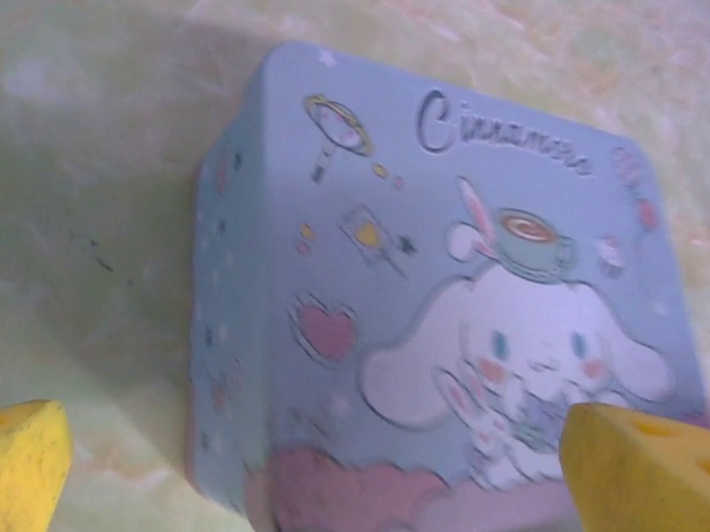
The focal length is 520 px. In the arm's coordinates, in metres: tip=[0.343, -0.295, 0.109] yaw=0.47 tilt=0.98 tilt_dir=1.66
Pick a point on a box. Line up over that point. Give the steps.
Box: pixel (435, 266)
Where the gripper would land: (268, 401)
Error right in the image: about 0.046 m
Error up in the image: about 0.037 m
Image right, in the arm's axes = (cos(yaw), sin(yaw)) = (cos(0.47), sin(0.47)) = (0.892, 0.453)
Image up, in the arm's axes = (-sin(yaw), cos(yaw)) = (-0.453, 0.892)
Move = error right * image right + error up * image up = 0.046 * (0.892, 0.453) + 0.037 * (-0.453, 0.892) = (0.024, 0.054) m
Goal = tip + move = (0.343, -0.295) + (0.024, 0.054) = (0.367, -0.241) m
Length of the move = sqrt(0.024^2 + 0.054^2) = 0.059 m
Lined up before moving (within 0.02 m)? 0.059 >= 0.02, so no
